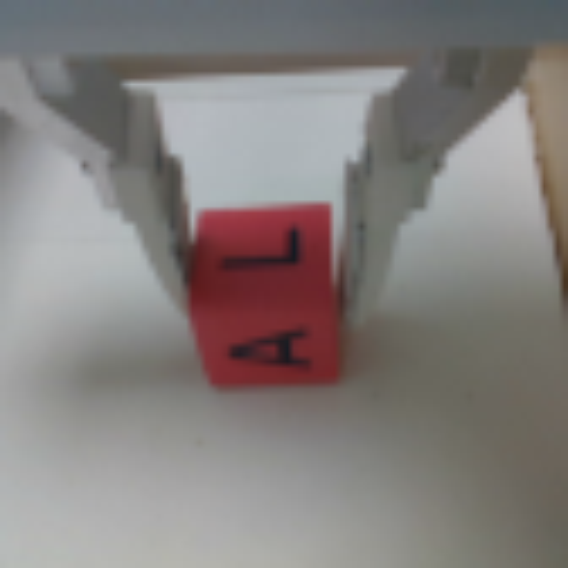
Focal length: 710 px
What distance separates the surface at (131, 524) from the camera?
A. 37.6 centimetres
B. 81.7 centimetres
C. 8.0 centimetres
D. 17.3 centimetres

D

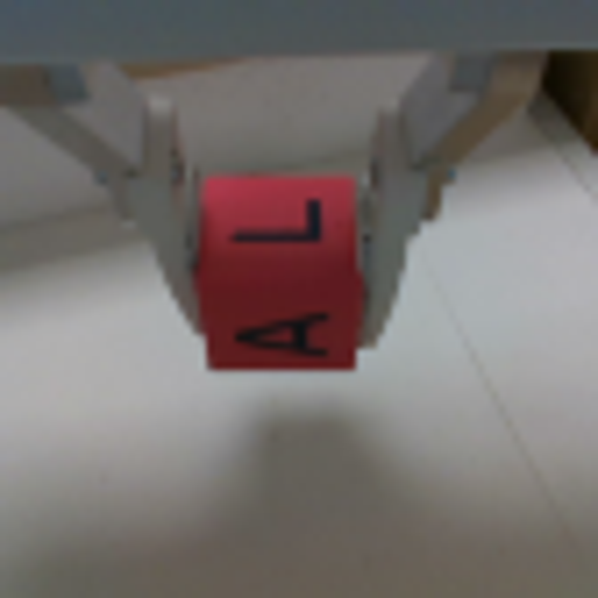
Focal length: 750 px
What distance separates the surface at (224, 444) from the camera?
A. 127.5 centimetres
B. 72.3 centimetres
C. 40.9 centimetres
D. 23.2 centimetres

D

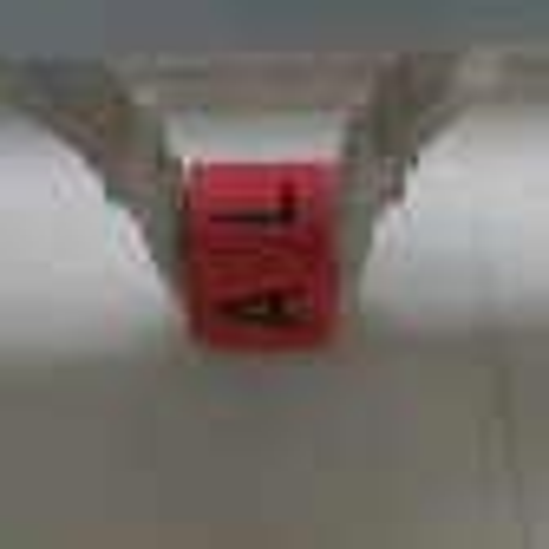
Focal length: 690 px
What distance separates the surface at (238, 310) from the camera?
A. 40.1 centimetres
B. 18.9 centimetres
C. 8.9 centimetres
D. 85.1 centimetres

B

